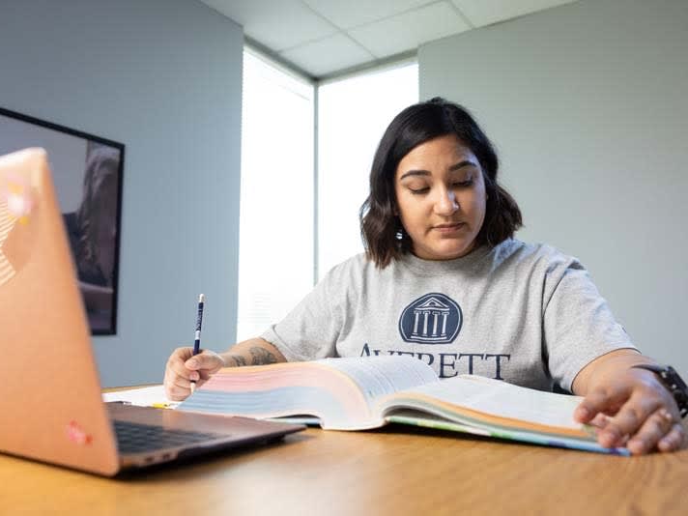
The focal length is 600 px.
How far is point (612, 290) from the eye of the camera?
115 inches

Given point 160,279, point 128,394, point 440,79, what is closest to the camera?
point 128,394

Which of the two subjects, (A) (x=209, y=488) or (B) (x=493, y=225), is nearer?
(A) (x=209, y=488)

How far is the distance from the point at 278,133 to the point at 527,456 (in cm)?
345

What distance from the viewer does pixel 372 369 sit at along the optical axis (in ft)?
2.37

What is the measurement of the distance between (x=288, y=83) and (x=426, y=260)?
2.88 meters

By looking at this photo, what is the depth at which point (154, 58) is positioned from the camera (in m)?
2.81

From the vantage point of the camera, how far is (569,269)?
46.1 inches

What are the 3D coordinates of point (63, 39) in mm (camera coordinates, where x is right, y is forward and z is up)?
(-1139, 2396, 888)

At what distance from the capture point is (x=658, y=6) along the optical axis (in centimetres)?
293

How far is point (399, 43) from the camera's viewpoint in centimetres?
361

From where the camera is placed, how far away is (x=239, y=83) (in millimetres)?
3335

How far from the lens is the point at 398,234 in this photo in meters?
1.39

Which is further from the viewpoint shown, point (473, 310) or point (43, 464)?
point (473, 310)

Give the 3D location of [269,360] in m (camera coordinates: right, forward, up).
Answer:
(-0.16, 1.25, -0.22)

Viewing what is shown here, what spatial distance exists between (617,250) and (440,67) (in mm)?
1464

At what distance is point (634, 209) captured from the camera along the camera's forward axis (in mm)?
2911

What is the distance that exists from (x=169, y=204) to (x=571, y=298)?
2.19 metres

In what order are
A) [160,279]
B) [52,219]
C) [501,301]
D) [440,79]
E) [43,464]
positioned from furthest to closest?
[440,79], [160,279], [501,301], [43,464], [52,219]

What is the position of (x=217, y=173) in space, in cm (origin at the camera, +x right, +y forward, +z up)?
(-67, 315, 45)

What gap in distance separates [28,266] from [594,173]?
3051mm

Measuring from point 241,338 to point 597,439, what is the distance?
288 centimetres
